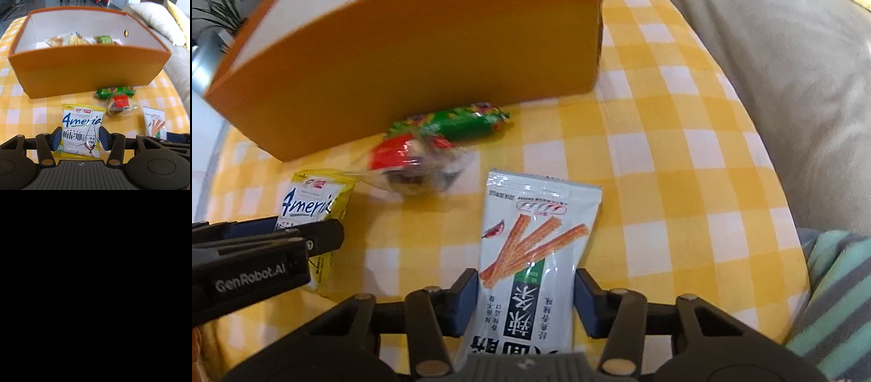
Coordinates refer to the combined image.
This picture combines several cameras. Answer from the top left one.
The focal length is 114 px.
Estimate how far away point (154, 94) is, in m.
0.248
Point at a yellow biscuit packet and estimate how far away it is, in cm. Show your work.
Pixel: (82, 122)
Opposite edges: (78, 154), (84, 105)
Apparent size = sqrt((84 - 78)**2 + (154 - 105)**2) = 49 px
True size ~ 6.5 cm
Depth = focal length * true size / apparent size = 114 * 6.5 / 49 = 15.1 cm
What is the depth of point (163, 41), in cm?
44.2
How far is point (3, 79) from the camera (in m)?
0.231
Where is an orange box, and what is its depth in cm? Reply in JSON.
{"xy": [81, 73], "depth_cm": 17.8}
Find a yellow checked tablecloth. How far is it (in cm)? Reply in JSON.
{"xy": [4, 107], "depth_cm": 20.0}
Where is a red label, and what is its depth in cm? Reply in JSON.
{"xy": [119, 105], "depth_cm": 17.5}
